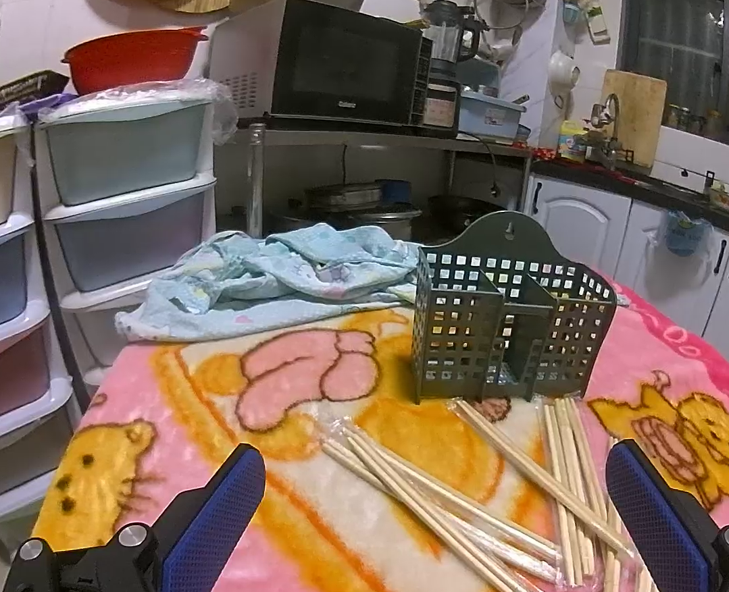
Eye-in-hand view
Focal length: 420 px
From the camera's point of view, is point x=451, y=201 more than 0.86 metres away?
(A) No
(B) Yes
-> B
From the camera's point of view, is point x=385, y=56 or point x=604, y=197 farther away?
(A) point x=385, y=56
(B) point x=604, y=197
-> B
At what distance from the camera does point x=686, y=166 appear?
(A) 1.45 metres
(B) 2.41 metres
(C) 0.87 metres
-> A
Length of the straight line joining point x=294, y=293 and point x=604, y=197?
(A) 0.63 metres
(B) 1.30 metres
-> B
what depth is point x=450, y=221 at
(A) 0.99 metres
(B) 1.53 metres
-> B
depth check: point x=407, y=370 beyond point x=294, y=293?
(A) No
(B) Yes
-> A
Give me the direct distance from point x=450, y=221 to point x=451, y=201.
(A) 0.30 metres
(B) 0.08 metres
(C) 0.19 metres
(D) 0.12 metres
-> D
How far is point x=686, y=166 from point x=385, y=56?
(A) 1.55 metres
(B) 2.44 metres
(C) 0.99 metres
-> A
